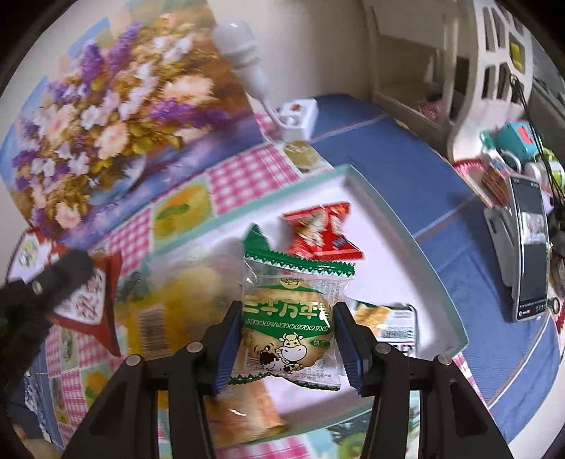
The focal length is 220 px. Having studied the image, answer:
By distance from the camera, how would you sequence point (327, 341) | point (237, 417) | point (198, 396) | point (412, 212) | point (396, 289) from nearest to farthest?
point (198, 396) → point (327, 341) → point (237, 417) → point (396, 289) → point (412, 212)

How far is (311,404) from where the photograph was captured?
15.3 centimetres

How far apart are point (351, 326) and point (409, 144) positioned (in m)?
0.333

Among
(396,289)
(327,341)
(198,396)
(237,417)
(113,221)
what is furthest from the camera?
(113,221)

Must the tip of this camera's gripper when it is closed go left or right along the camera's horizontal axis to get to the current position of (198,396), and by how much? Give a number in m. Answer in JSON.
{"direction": "left", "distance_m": 0.028}

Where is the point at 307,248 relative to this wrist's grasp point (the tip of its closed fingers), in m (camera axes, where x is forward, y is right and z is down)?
(0.059, 0.017, -0.037)

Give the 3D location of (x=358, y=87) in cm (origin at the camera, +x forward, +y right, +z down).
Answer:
(40.5, 17.9, -40.1)

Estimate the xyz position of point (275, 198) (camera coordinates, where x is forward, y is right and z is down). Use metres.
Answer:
(0.250, -0.012, -0.059)

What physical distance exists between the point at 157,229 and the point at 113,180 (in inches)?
5.84

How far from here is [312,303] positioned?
10.1 centimetres

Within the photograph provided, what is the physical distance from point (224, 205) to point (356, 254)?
0.645ft

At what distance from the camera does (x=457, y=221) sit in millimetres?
205

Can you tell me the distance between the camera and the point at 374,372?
0.213 feet

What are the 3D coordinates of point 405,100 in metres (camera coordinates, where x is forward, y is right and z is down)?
(0.397, 0.307, -0.380)

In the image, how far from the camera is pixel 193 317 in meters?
0.170

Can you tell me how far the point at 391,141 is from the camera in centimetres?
29.5

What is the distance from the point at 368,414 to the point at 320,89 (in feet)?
1.914

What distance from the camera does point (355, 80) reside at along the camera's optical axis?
0.390 m

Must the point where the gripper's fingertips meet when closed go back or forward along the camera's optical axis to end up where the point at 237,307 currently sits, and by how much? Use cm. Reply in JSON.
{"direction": "back", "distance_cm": 2.6}

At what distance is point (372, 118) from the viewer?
0.337 m

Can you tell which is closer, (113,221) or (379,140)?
(379,140)

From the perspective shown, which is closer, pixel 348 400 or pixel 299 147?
pixel 348 400

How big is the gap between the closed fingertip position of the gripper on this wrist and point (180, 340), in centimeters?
8.9

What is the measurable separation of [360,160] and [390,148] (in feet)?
0.214

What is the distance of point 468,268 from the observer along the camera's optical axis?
6.96 inches

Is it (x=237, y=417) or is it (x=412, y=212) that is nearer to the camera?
(x=237, y=417)

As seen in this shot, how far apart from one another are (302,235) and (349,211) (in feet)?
0.282
